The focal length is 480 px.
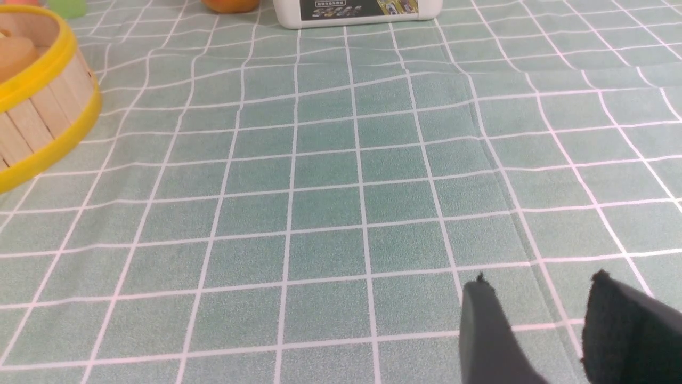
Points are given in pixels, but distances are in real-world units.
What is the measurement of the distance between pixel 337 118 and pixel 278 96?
0.217 feet

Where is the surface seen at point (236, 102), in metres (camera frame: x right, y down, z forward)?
(-0.099, -0.085, 0.420)

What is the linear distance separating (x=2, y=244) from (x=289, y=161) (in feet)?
0.650

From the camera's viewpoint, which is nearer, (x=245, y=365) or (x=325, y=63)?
(x=245, y=365)

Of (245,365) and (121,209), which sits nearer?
(245,365)

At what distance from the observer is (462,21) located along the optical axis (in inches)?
19.83

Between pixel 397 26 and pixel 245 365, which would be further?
pixel 397 26

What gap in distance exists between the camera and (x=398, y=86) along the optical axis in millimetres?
417

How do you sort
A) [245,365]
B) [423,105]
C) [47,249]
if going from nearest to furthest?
[245,365], [47,249], [423,105]

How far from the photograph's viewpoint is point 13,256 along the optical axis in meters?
0.313

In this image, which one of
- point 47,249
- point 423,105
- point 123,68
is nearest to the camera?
point 47,249

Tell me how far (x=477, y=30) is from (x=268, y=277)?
34.4cm

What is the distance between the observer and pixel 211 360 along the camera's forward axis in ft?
0.800

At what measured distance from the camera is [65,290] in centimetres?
28.6

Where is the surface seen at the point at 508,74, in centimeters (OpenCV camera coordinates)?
(13.4, -10.7, 41.4)

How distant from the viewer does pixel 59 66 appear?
0.372 metres

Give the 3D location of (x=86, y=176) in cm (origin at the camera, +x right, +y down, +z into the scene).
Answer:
(-19.9, -1.8, 36.5)

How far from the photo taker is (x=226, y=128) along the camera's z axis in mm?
392

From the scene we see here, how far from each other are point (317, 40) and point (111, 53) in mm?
223

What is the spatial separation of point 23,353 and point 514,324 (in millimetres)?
258

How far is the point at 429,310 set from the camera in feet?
0.833

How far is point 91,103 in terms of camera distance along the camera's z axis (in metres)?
0.411

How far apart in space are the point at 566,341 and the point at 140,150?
0.324 metres
